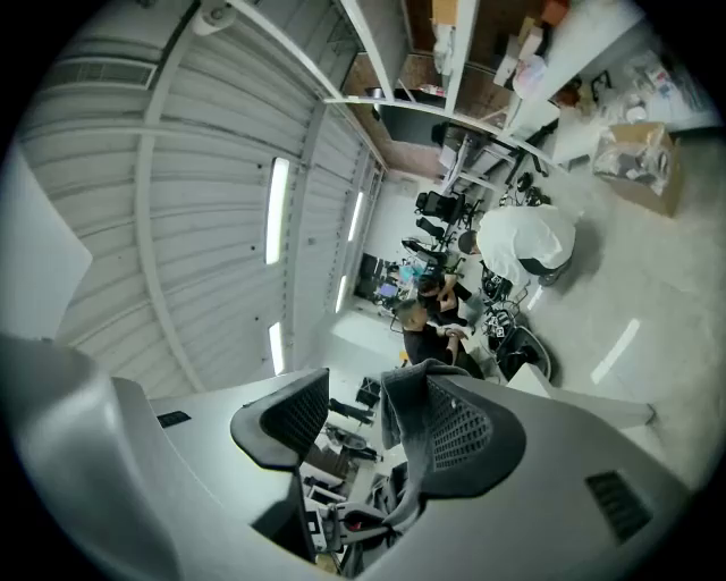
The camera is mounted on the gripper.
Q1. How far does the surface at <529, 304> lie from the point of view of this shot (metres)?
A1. 0.977

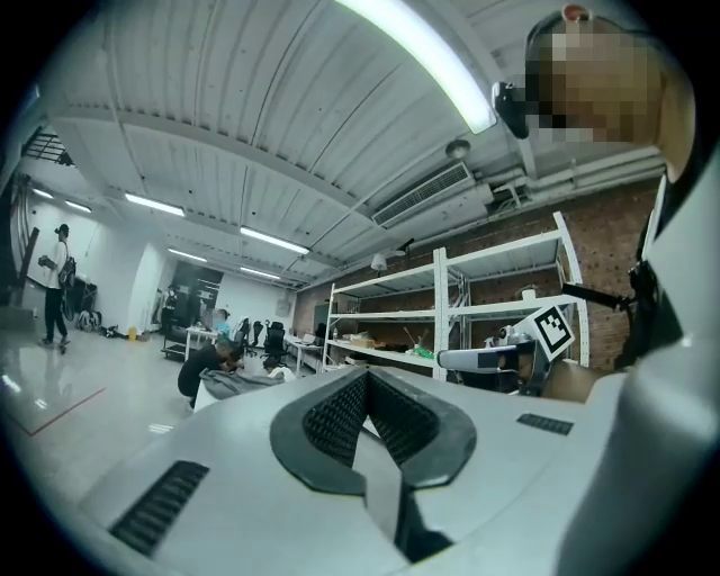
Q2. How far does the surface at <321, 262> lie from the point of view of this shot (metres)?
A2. 3.961

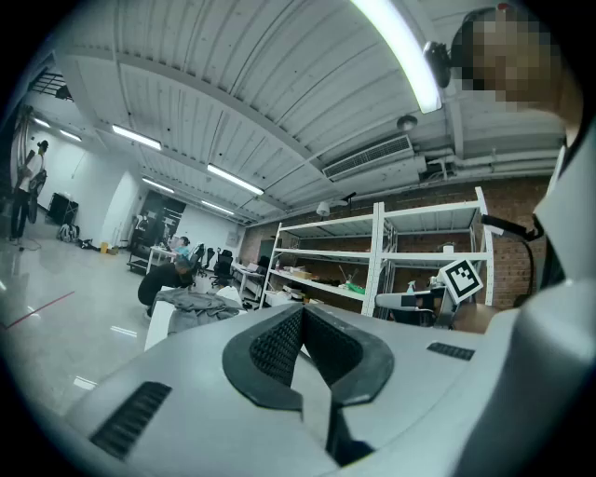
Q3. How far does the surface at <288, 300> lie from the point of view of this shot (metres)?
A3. 2.192

